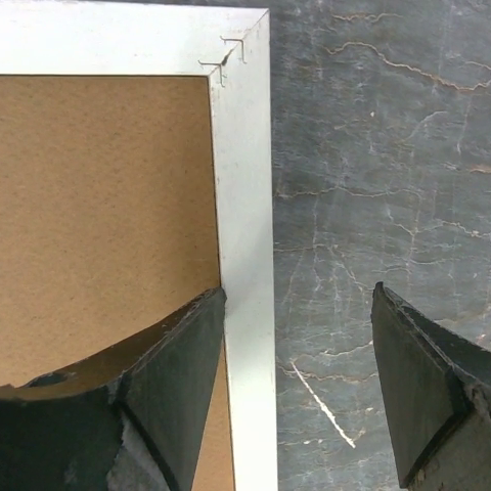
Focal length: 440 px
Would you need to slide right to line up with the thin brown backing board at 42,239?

no

